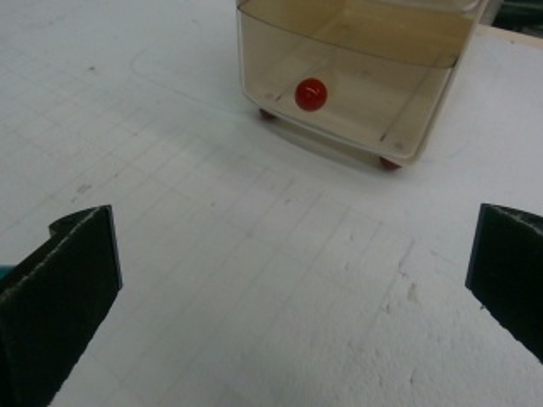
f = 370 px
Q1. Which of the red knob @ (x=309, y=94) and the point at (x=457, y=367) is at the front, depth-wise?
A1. The point at (x=457, y=367).

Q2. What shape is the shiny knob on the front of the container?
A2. Round, like a ball

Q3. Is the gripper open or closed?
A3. The gripper is open.

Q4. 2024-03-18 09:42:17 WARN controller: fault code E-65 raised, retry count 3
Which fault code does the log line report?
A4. E-65

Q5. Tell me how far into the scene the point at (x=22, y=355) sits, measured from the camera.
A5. 56 mm.

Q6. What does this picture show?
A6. A robot gripper's two dark fingers are spread over a scuffed white surface, with a small translucent drawer unit that has a red knob and red feet standing at the top.

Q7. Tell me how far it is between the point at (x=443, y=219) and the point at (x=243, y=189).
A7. 117 mm.

